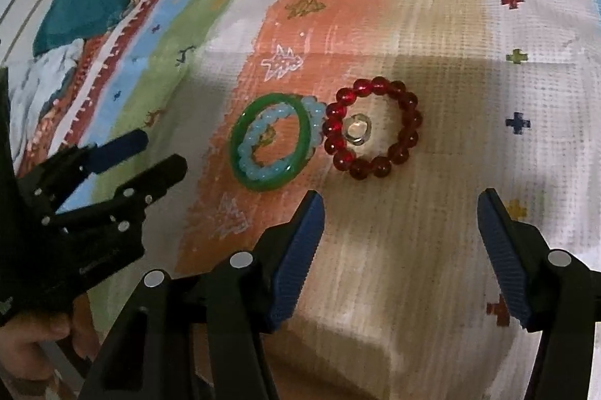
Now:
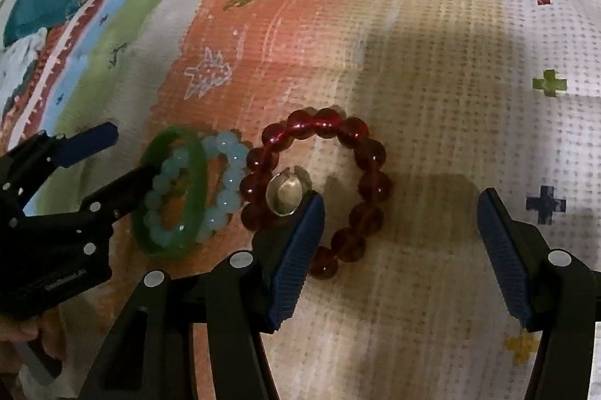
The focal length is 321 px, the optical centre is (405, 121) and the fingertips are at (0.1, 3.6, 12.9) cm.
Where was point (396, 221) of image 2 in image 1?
[426, 139]
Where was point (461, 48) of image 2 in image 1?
[460, 39]
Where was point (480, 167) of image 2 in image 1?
[473, 101]
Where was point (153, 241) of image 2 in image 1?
[250, 177]
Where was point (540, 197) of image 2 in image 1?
[514, 119]
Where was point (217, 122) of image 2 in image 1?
[295, 93]
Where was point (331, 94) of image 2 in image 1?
[378, 71]
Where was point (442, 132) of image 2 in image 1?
[450, 84]
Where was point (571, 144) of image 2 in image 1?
[531, 88]
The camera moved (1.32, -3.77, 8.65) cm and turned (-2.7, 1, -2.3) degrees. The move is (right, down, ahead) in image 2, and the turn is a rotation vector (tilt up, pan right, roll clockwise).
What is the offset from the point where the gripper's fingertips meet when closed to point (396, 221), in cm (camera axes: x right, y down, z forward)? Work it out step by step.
Same point in image 1: (426, 139)
Lens distortion: small
Without the rotation = (426, 139) rotated by (2.7, -1, 2.3) degrees = (420, 125)
Disparity in y = 125 - 221 = -96 px
Pixels from centre = 125 - 121 = 4 px
Depth = (focal length * move down - pixels from centre * move ahead) / disparity = (321 * (-3.77) - 4 * 8.65) / (-96) = (-1210.17 - 34.6) / (-96) = -1244.77 / (-96) = 13.0 cm
Right of the camera: about -0.4 cm
Down from the camera: about 4.2 cm
Offset = (right, down, depth) - fingertips = (-0.4, 4.2, 13.0) - (0.1, 3.6, 12.9) = (-0.5, 0.6, 0.1) cm
Between the fingers? yes
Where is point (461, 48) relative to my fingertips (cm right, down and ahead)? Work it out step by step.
Same point in image 1: (460, 39)
Lens distortion: too large to triangulate
Depth: about 15.1 cm
Right of the camera = (x - centre x) * depth / focal length = (461 - 405) * 15.1 / 321 = 2.6 cm
Down from the camera = (y - centre y) * depth / focal length = (48 - 121) * 15.1 / 321 = -3.4 cm
Offset = (right, down, depth) - fingertips = (2.6, -3.4, 15.1) - (0.1, 3.6, 12.9) = (2.5, -7.0, 2.2) cm
Between the fingers? no
